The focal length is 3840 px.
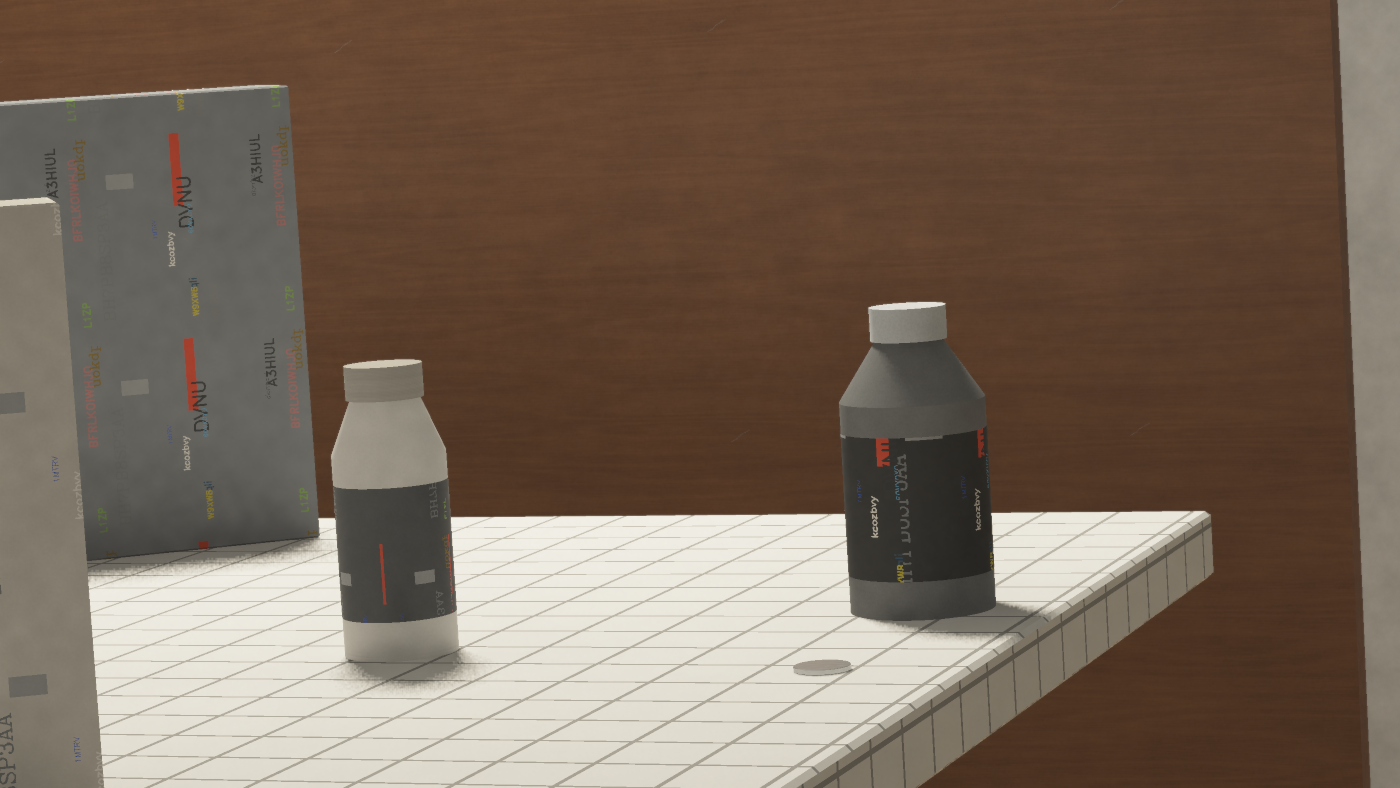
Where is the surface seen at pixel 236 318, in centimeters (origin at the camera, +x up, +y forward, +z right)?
(3.5, 179.0, -21.6)

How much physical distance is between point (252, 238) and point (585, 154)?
34.9 cm

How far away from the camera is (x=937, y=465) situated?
1.470 metres

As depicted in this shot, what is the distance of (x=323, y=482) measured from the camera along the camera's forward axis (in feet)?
7.155

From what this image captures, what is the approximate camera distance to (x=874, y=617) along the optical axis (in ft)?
4.868

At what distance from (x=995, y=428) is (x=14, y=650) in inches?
36.06

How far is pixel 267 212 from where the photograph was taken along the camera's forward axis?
1790 mm

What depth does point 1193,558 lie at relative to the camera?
5.549ft

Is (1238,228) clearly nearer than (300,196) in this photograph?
Yes

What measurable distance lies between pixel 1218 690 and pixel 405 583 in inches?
26.95

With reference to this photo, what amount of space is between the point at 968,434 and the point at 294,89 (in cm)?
78.0

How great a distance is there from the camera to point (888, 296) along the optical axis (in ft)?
6.725

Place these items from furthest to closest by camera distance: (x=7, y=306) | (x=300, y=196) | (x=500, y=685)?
(x=300, y=196)
(x=500, y=685)
(x=7, y=306)

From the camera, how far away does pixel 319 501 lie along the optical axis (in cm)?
218.3

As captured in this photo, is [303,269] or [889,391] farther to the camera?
[303,269]

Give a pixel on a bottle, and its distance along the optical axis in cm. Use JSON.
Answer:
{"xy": [393, 519], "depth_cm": 144.8}

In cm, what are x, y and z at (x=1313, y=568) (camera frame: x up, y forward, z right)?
(-9.0, 198.7, 31.8)

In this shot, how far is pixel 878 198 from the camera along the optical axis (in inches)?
80.52
